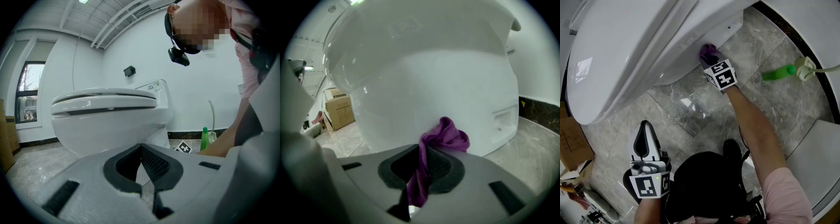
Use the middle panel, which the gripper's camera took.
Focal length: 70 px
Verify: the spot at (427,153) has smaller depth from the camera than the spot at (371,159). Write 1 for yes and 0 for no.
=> 0
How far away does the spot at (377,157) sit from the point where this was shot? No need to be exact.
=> 5cm.
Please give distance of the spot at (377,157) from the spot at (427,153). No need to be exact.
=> Close to 7cm.
